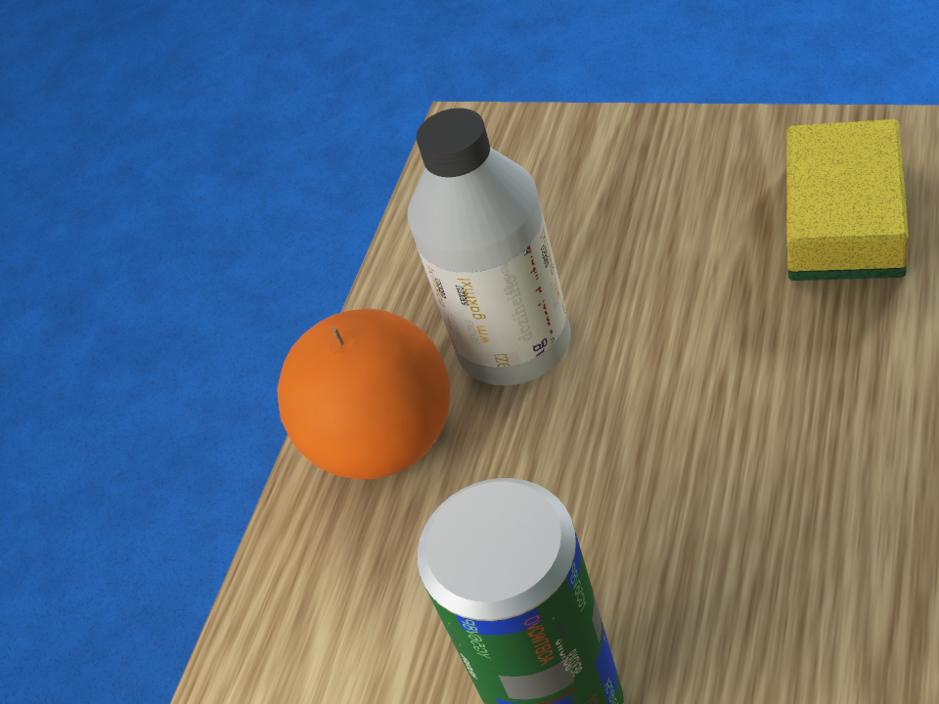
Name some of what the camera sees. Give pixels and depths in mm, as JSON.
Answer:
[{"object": "can", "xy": [517, 595], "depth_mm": 384}]

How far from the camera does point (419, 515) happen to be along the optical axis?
0.574 metres

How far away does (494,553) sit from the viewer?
395mm

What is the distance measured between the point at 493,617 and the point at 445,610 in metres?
0.018

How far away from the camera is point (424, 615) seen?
0.540m

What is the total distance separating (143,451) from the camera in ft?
4.949

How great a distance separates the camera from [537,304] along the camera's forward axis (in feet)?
1.897

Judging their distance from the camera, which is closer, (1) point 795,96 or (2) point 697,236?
(2) point 697,236

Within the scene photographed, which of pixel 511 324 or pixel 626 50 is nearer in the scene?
pixel 511 324

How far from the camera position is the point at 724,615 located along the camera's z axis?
509mm

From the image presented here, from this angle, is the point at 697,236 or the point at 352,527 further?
the point at 697,236

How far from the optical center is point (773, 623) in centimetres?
50.2

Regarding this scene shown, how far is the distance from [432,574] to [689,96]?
1413 millimetres

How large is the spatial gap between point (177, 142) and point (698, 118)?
1.343 meters

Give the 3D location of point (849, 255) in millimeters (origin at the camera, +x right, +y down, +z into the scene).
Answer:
(184, -47, 594)

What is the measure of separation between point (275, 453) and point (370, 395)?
3.097ft

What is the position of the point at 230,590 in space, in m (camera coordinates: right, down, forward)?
(-0.112, 0.111, 0.571)

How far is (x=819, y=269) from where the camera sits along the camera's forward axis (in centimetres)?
60.4
